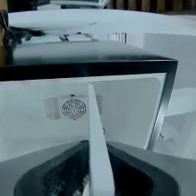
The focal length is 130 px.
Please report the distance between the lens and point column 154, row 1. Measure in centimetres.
176.0 centimetres.

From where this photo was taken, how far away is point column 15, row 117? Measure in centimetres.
42.8 centimetres.

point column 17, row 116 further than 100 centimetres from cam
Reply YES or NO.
NO.

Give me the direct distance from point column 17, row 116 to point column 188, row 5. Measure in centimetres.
239.3 centimetres.

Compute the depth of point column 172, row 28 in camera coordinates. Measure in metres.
1.306 metres.

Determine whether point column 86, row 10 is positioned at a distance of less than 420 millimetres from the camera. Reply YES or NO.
NO.

